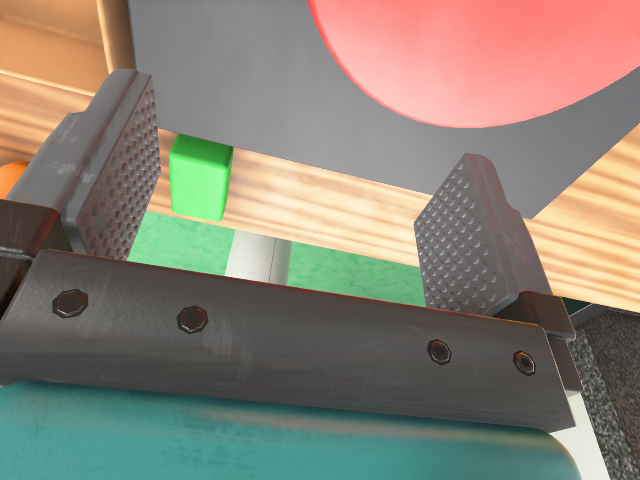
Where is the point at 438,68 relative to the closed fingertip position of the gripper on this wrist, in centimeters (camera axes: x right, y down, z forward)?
(5.3, -4.4, 3.0)

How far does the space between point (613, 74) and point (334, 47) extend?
11.3 cm

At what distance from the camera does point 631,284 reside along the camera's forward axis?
1.648 ft

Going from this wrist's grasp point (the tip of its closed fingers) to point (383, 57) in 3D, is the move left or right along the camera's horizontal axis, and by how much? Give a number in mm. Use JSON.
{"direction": "right", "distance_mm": 30}

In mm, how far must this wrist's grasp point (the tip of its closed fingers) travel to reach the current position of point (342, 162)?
148

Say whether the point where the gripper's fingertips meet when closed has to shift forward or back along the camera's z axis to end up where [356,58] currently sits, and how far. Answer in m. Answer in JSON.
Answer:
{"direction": "forward", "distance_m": 0.028}

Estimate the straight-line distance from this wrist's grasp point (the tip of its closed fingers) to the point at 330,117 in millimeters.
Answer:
126

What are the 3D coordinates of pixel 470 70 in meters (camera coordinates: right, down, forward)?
(0.062, -0.069, 0.158)

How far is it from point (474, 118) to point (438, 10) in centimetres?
5.3

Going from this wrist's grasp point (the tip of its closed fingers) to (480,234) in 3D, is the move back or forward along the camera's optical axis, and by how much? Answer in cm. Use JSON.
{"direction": "back", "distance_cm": 2.1}

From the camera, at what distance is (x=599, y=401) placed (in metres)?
0.829

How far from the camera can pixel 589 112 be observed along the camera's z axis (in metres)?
0.231

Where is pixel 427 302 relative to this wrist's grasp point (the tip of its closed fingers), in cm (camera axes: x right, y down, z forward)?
(4.0, 4.7, 0.1)

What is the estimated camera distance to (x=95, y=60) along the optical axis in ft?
0.880

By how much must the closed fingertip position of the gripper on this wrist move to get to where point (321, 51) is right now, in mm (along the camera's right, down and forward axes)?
(5, -77, 82)

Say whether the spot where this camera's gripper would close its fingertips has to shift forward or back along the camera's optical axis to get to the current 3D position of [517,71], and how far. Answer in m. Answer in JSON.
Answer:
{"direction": "forward", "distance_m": 0.029}

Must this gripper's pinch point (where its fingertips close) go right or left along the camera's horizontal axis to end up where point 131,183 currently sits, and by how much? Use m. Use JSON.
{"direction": "left", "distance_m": 0.046}

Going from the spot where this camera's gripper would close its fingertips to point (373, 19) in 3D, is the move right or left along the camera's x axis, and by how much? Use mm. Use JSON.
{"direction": "right", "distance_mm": 24}

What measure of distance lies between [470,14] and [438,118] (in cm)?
4.4

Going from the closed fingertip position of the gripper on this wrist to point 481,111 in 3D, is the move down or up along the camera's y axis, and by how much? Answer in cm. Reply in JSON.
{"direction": "up", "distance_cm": 3.2}
